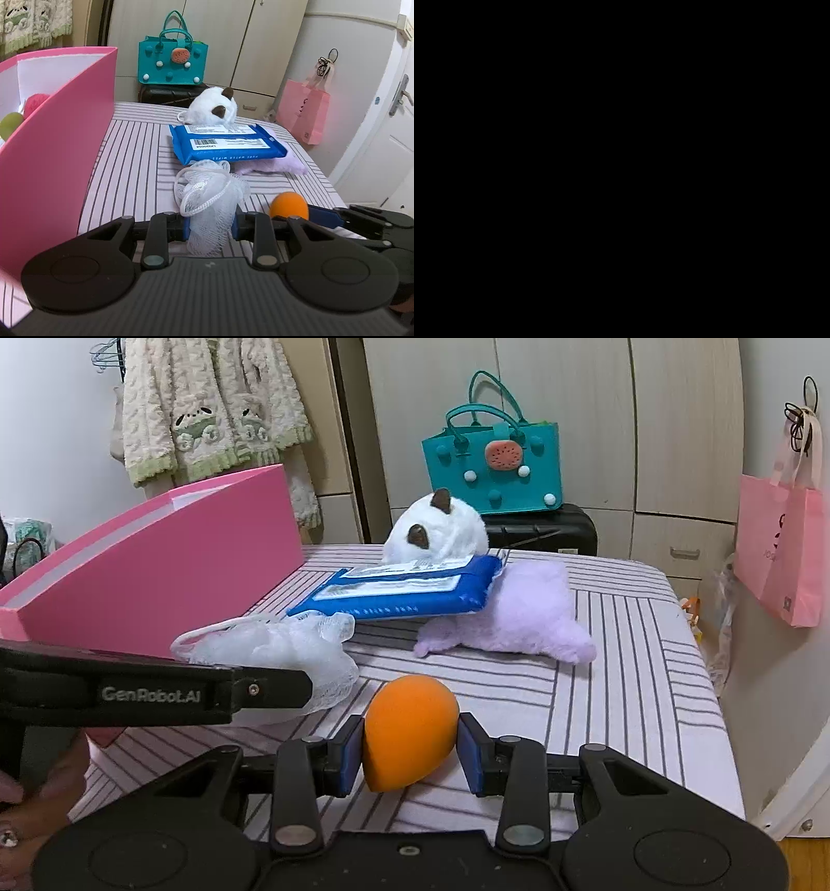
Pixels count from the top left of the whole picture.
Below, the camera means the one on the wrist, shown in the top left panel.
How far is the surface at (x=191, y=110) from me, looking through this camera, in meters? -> 0.268 meters
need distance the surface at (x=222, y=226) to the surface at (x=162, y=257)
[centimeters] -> 7.1 centimeters
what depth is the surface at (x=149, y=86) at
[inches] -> 30.2 inches
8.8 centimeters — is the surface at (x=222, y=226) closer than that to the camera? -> nope
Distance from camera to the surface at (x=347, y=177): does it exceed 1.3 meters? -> nope
